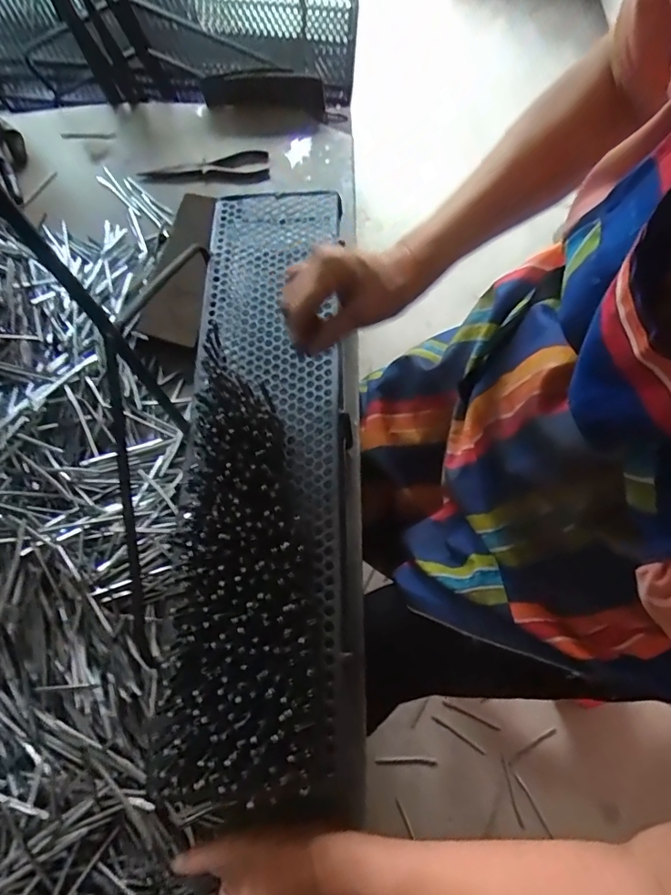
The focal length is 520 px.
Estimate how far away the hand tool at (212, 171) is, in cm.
75.9
